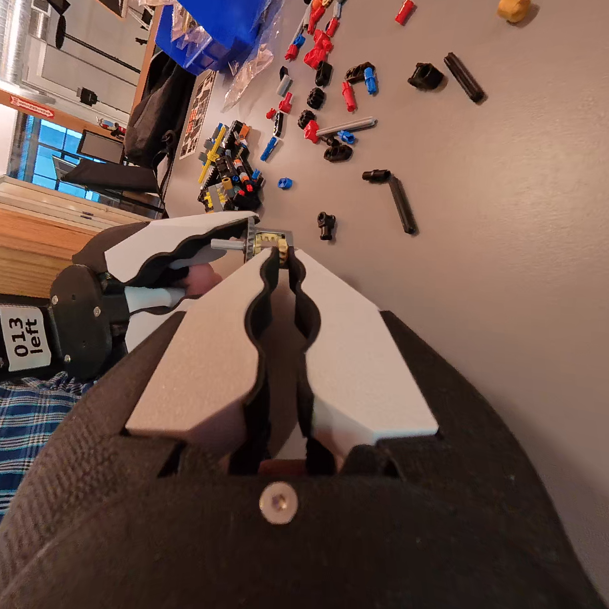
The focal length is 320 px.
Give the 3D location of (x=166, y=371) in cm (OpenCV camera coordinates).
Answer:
(-3.3, 1.5, 7.5)

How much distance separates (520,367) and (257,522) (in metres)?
0.091

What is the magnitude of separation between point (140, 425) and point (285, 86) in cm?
29.9

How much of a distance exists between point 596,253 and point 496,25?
10.2 cm

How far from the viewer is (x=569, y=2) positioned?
0.347ft

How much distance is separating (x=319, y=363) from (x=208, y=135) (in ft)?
1.704

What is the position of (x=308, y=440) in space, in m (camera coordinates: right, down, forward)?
(0.001, 0.069, 0.172)

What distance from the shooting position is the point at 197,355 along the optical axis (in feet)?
0.259

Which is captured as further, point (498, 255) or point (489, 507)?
point (498, 255)

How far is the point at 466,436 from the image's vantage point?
6.7 cm

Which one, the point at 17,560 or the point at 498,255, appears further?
the point at 498,255

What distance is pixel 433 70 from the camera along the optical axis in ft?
0.451

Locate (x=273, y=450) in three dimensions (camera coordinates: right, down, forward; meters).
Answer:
(-0.020, 0.086, 0.200)

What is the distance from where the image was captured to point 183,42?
18.49 inches

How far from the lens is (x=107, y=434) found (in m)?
0.062

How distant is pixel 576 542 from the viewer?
9.0cm

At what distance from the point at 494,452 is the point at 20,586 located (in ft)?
0.249

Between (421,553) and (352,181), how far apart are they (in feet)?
0.556

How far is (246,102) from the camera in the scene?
358 mm

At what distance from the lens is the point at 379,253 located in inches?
6.18
